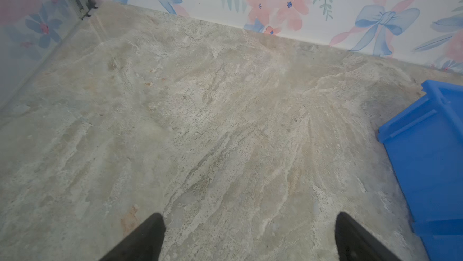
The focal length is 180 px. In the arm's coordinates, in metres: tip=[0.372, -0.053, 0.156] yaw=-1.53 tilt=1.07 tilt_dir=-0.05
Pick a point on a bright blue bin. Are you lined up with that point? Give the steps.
Bright blue bin: pixel (445, 140)
Where the gripper would land, going straight down: (228, 237)
Offset right in the picture ≈ 0.270 m
Offset up in the picture ≈ 0.094 m
Picture right, in the arm's axes = (cos(yaw), sin(yaw)) = (cos(-1.53), sin(-1.53)) = (0.041, -0.999)
Picture up, in the arm's axes = (-sin(yaw), cos(yaw)) = (0.999, 0.041)
Move = offset right · picture right + offset up · picture up = 0.270 · (0.041, -0.999) + 0.094 · (0.999, 0.041) = (0.105, -0.266) m
Goal = tip + move = (0.372, -0.053) + (0.105, -0.266) = (0.477, -0.319) m
Distance to move = √(0.105² + (-0.266)²) = 0.286 m
Lined up (within 0.02 m)? 0.286 ≥ 0.02, so no
